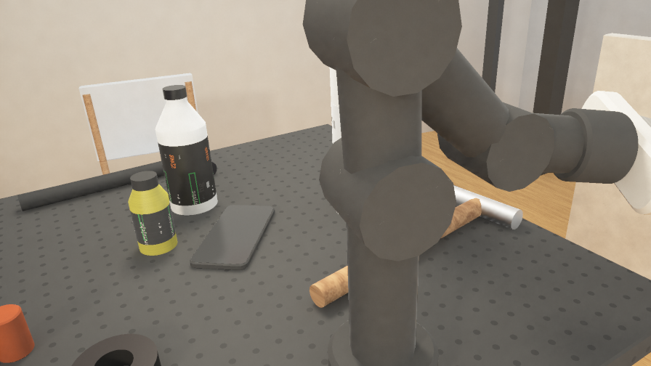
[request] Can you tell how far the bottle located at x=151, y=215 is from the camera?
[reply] 58.2 cm.
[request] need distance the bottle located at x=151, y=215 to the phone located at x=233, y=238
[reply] 10.2 cm.
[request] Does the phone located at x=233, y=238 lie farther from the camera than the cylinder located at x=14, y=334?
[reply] Yes.
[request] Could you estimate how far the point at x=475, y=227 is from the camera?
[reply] 63.1 cm.
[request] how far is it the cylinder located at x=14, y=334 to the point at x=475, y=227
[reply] 51.4 cm.
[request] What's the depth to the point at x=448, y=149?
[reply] 45.5 cm.
